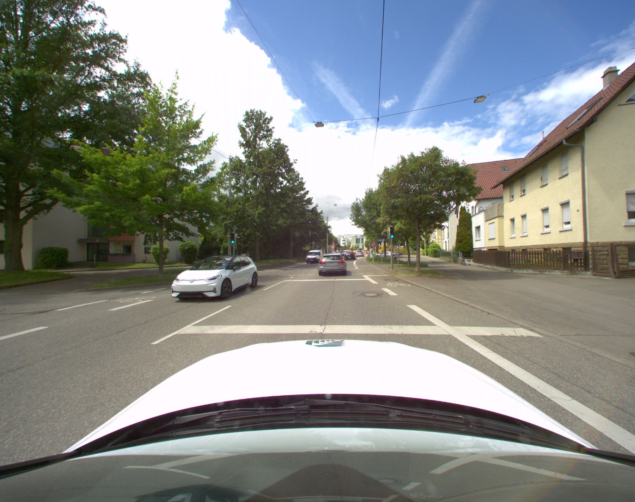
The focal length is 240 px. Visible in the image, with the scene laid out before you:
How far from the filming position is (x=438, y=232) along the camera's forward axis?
60806 mm

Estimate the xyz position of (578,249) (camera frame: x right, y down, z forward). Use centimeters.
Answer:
(1366, 0, 1265)

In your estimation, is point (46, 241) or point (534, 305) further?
point (46, 241)

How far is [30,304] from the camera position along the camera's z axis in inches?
318

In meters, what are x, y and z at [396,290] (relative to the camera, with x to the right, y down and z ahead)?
(2.88, 1.53, 9.10)

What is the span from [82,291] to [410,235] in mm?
21397

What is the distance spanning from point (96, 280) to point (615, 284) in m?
26.0

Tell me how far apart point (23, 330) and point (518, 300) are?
1258cm

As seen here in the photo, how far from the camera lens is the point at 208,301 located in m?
8.05

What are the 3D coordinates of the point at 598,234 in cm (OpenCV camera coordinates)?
(1421, -77, 1222)

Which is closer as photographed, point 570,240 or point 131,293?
point 131,293

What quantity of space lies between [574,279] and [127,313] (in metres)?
17.9

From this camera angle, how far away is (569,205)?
45.3 feet

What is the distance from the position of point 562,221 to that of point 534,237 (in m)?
3.21

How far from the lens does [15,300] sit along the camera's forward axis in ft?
28.2

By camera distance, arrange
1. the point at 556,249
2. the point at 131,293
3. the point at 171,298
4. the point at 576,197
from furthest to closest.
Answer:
1. the point at 556,249
2. the point at 576,197
3. the point at 131,293
4. the point at 171,298

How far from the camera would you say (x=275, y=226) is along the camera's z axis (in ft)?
105

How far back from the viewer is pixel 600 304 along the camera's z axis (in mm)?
6452

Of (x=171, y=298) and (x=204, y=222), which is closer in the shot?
(x=171, y=298)

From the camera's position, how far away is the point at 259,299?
7950mm

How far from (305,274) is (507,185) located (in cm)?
1987

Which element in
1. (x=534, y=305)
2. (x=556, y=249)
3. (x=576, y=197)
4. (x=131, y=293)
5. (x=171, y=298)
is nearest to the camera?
(x=534, y=305)

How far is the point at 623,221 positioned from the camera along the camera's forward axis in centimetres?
1191
